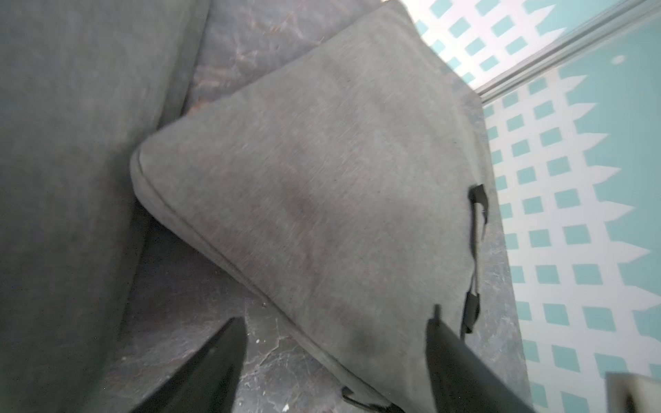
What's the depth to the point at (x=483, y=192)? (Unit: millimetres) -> In this image, the depth of the point at (x=483, y=192) is roughly 321 mm.
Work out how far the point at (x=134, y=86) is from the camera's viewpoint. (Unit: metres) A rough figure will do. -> The camera sees the point at (x=134, y=86) at a depth of 0.12 m.
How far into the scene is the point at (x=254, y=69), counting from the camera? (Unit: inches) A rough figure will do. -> The point at (x=254, y=69) appears at a camera distance of 8 in.
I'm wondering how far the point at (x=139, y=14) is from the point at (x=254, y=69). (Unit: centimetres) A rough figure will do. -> The point at (x=139, y=14) lies at a distance from the point at (x=254, y=69) of about 9 cm.
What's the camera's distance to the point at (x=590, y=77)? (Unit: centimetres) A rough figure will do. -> In camera coordinates, the point at (x=590, y=77) has a depth of 42 cm.
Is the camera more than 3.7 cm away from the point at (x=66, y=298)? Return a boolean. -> true
